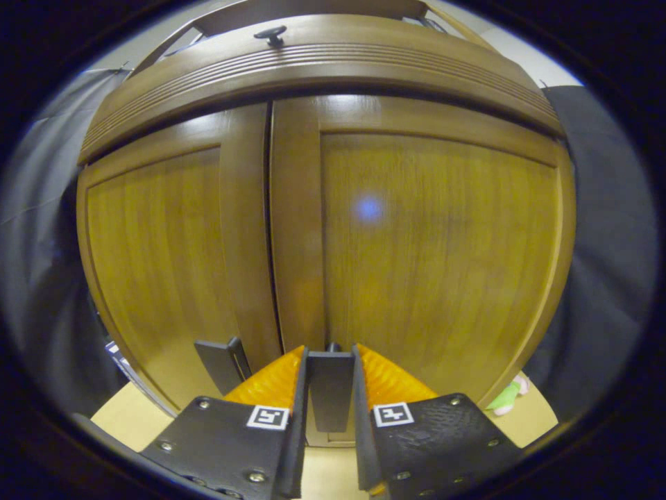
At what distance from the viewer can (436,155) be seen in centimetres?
12.4

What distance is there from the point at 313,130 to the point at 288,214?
63 millimetres

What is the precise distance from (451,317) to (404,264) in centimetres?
7.1

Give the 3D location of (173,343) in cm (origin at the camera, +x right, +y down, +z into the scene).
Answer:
(-17.8, 11.8, 18.3)

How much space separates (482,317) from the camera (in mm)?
156

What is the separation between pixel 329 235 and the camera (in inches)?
5.59

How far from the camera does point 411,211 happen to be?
0.135 meters

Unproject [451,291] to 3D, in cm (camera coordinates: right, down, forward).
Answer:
(9.0, 3.5, 14.9)

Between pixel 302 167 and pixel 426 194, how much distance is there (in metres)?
0.081

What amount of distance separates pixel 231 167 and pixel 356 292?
13.0 cm

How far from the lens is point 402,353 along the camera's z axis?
0.167 metres

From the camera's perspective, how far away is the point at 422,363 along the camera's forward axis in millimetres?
170

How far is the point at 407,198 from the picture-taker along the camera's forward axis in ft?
0.437

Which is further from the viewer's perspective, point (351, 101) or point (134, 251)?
point (134, 251)

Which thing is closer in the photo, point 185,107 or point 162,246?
point 185,107

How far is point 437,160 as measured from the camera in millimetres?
125
